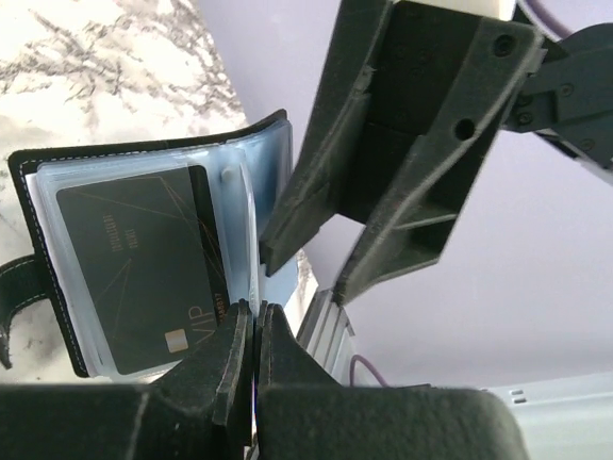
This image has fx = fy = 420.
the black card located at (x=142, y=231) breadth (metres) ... 0.054
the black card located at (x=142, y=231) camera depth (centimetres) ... 16.1
